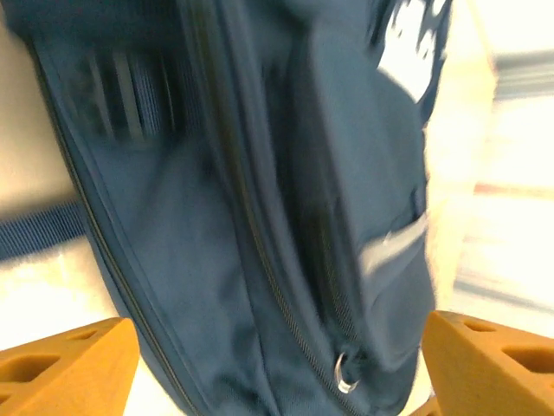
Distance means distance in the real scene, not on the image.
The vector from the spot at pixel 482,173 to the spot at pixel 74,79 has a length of 84 cm.
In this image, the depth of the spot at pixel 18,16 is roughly 14 cm.
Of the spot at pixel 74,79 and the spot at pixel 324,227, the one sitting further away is the spot at pixel 324,227.
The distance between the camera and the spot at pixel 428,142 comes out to 51 cm.
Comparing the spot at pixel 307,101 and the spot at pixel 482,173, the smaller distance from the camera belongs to the spot at pixel 307,101.
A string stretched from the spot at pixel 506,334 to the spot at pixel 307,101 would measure 13 cm.
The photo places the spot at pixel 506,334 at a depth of 7 cm.
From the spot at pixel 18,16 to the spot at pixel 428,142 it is 50 cm.
